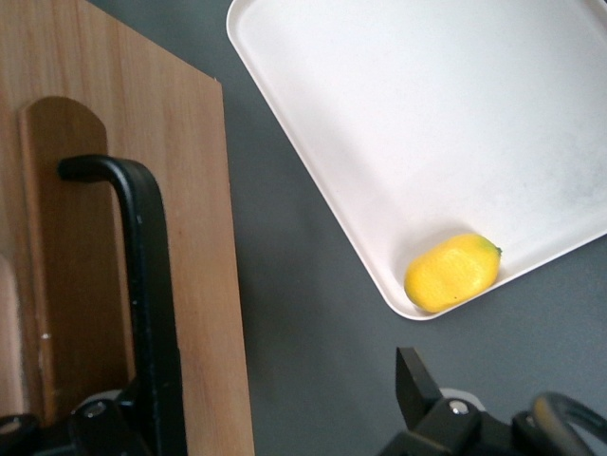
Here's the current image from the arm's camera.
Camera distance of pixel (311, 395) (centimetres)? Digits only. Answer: 39.6
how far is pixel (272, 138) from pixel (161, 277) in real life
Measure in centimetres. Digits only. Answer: 30.1
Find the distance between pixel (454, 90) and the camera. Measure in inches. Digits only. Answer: 12.9
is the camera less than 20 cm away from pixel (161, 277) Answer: yes
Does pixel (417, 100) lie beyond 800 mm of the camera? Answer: no
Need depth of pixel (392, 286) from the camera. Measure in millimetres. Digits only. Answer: 354
